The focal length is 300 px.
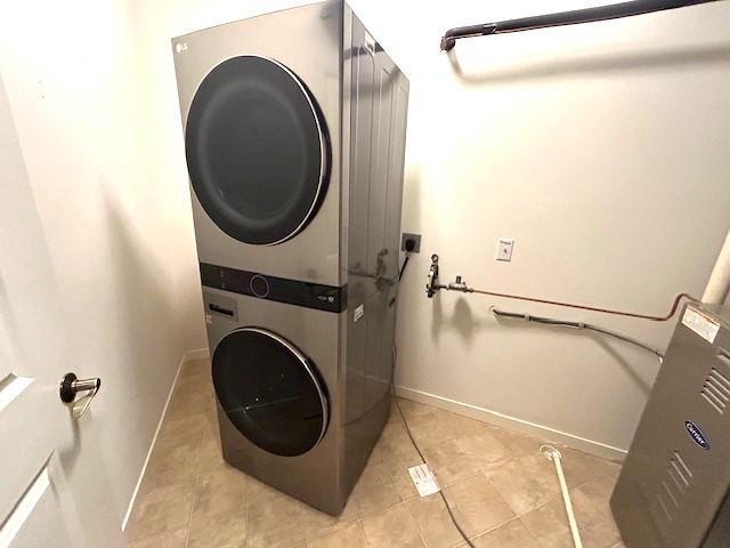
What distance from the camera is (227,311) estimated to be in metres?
1.06

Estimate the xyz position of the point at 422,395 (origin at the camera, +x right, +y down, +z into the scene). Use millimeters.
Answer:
(349, 736, 1816)

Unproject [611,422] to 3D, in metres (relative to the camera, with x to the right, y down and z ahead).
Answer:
(1.18, 0.71, 1.44)

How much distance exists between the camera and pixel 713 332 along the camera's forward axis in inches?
32.8

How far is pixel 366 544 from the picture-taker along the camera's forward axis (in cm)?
110

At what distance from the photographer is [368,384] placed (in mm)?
1261

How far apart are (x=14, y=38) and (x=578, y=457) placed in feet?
8.33

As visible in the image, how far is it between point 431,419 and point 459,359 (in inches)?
15.3

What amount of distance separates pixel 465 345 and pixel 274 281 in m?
1.14

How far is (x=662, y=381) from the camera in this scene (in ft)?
3.31

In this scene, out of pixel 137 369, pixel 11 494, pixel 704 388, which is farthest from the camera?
pixel 137 369

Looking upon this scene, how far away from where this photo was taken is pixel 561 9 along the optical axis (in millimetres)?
1127

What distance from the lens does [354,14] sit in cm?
72

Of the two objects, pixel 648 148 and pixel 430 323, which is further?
pixel 430 323

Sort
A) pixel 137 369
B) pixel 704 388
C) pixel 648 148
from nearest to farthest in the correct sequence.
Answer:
pixel 704 388, pixel 648 148, pixel 137 369

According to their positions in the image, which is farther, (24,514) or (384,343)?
(384,343)

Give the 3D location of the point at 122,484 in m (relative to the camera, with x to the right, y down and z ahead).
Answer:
(-0.91, 0.79, 1.12)

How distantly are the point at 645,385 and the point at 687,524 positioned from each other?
65 centimetres

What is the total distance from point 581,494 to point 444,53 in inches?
79.4

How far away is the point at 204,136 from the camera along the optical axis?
0.90 metres

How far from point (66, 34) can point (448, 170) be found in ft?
4.69

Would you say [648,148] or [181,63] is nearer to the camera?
[181,63]

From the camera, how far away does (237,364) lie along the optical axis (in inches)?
43.8
